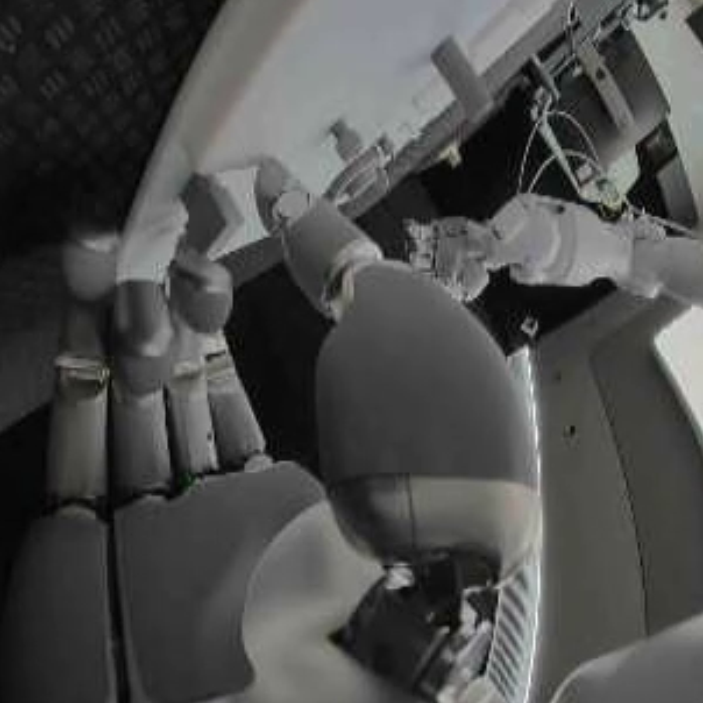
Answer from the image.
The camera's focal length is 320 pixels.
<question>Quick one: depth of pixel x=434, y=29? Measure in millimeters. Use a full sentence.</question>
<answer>The range from the camera to pixel x=434, y=29 is 108 millimeters.</answer>
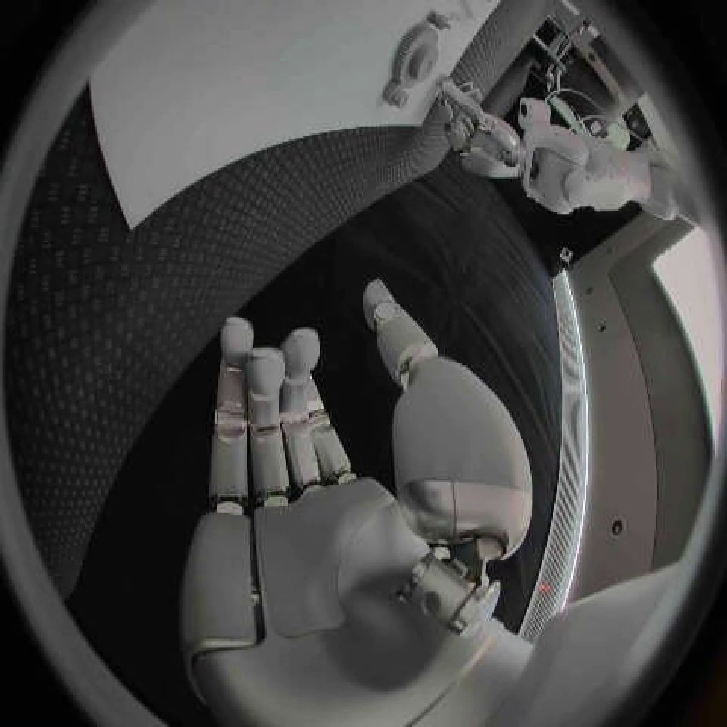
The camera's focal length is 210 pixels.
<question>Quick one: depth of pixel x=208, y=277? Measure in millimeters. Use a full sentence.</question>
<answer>The range from the camera to pixel x=208, y=277 is 139 millimeters.</answer>
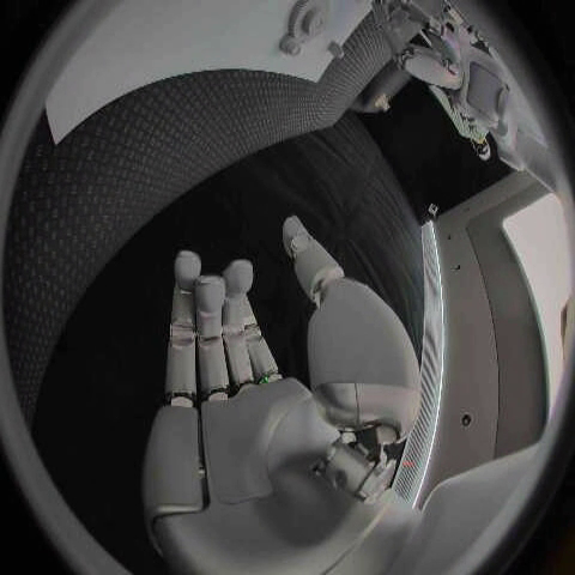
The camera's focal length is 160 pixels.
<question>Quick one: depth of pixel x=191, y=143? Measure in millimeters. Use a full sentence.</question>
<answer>The range from the camera to pixel x=191, y=143 is 148 millimeters.</answer>
